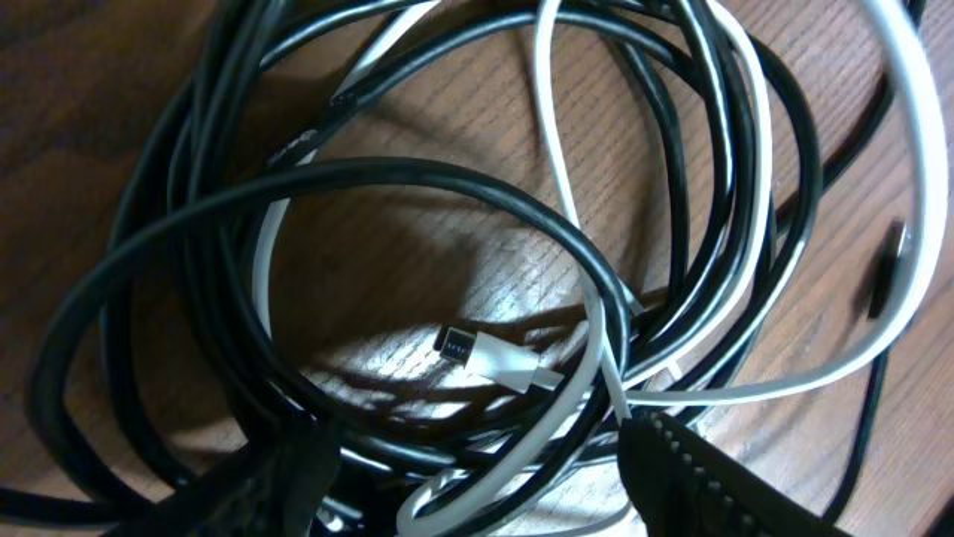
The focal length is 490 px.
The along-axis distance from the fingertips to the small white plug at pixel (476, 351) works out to 2.9 centimeters.
